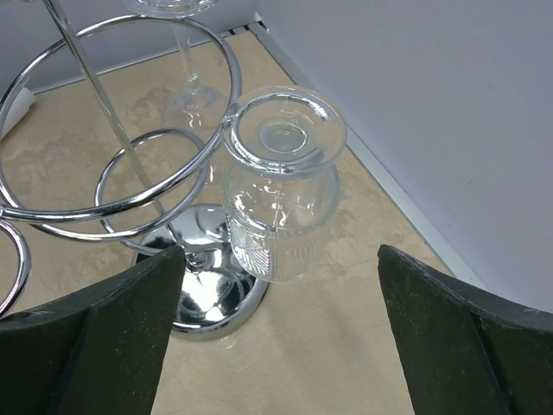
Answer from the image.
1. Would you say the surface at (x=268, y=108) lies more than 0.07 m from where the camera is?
Yes.
